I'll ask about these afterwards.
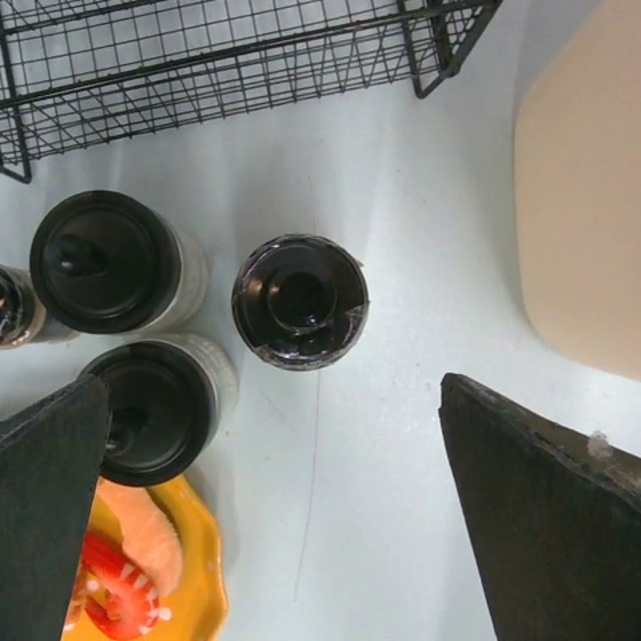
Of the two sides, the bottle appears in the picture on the left.
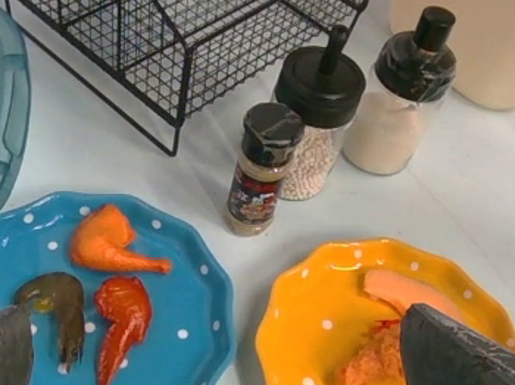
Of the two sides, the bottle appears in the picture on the right.
